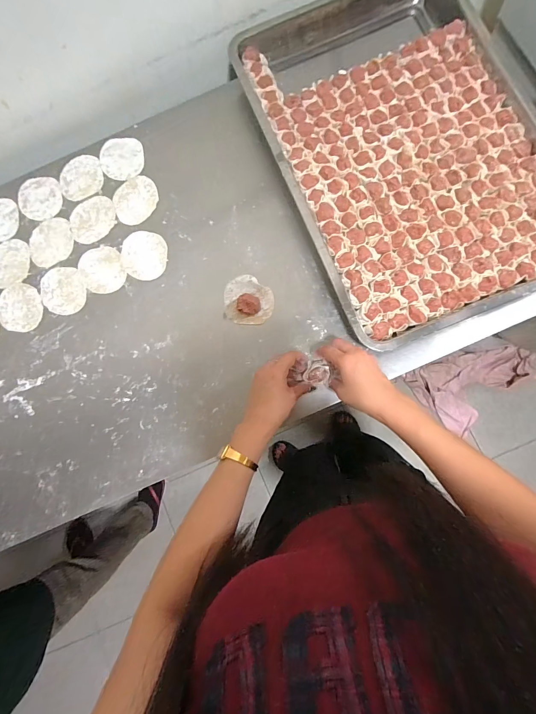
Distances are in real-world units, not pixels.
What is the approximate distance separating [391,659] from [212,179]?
63.0cm

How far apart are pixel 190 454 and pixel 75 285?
34.7cm

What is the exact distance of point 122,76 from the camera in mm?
555

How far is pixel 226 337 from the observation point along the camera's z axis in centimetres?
52.7

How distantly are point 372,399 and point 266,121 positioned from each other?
467mm

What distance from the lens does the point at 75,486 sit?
20.33 inches

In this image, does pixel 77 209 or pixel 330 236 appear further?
pixel 77 209

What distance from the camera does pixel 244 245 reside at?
0.548 m

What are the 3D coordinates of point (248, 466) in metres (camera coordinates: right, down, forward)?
(-0.024, 0.135, 0.400)

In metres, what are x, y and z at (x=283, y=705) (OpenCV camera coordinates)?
(0.007, 0.152, 0.143)

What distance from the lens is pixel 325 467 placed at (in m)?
1.137

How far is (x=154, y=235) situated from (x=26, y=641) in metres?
0.932

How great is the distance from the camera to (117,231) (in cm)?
56.7

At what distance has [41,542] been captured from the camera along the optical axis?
119.0 cm

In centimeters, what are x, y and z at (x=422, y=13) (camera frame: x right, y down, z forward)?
(27.6, -61.8, 58.6)

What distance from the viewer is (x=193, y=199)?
564 millimetres

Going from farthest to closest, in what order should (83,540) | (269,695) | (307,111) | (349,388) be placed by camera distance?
(83,540) → (307,111) → (349,388) → (269,695)

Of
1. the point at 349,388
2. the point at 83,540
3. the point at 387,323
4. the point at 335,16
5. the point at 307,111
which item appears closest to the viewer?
the point at 349,388

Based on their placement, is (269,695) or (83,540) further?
(83,540)

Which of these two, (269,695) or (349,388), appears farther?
(349,388)

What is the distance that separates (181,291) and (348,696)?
0.511 meters

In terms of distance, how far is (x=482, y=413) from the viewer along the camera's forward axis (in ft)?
4.003

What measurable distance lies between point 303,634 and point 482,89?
2.444 ft
